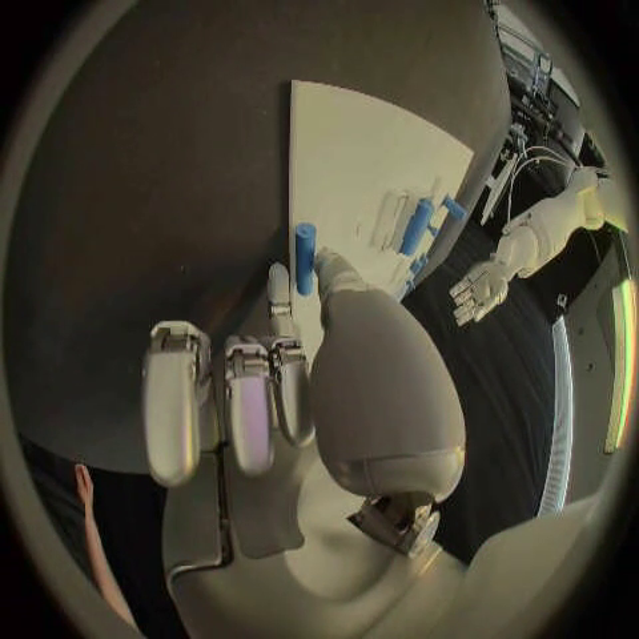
Question: Check: the blue cylinder at <305, 257> nearer than 20 centimeters to camera? Yes or no?
Answer: Yes

Question: How far away from the viewer does the spot at <183, 222> sit?
Answer: 7.7 centimeters.

Question: Is the spot at <417, 242> less than 8 centimeters away from where the picture was taken? Yes or no?
Answer: No

Question: Work out how far the spot at <288, 197> is from the blue cylinder at <305, 257>.
Answer: About 3.6 centimeters.

Question: Distance of the spot at <211, 272> from the lens?
Answer: 10.7 centimeters, roughly.

Question: Tell me the distance between the spot at <265, 131> and the spot at <294, 129>.
Answer: roughly 1.6 centimeters

Question: How far would I have to move to get from the spot at <211, 272> to the spot at <417, 242> in a straight line?
Answer: approx 22.6 centimeters

